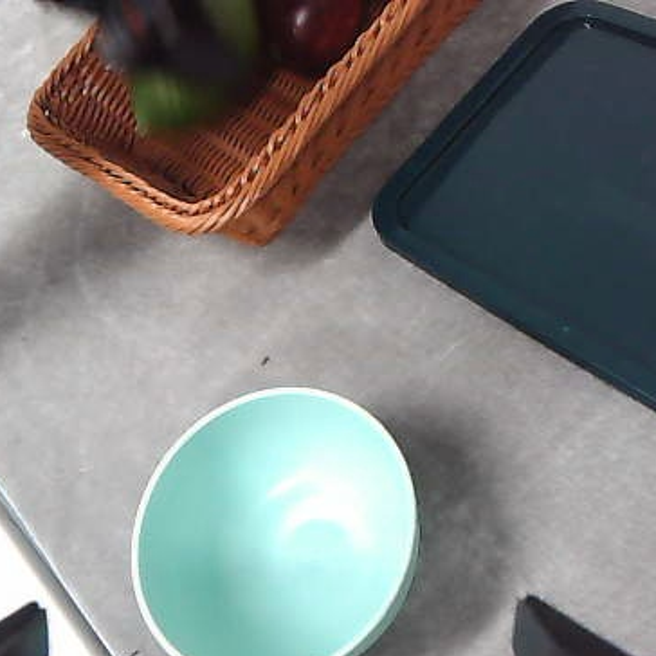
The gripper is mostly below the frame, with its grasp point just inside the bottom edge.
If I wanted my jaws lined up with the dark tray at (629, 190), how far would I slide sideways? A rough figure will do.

16 centimeters to the right

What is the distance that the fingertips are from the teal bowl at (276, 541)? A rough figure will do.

around 25 centimeters

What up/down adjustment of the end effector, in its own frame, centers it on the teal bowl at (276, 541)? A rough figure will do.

11 centimeters down

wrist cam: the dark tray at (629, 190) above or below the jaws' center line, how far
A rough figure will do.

4 centimeters up

